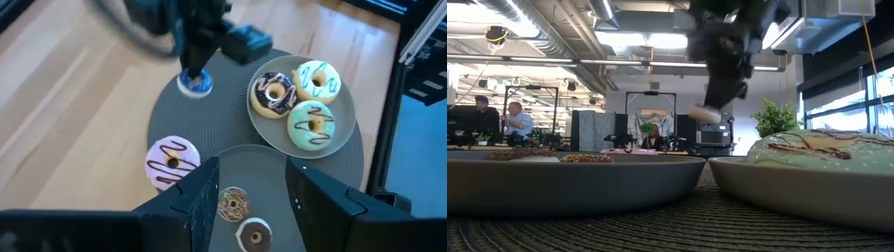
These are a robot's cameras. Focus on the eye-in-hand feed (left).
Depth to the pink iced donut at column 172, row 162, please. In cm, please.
34 centimetres

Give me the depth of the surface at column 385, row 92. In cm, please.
45 centimetres

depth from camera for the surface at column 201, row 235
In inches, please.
3 inches

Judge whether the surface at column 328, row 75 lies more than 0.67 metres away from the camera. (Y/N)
N

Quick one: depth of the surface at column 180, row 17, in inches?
8 inches

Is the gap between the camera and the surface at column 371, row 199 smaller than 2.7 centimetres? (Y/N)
N

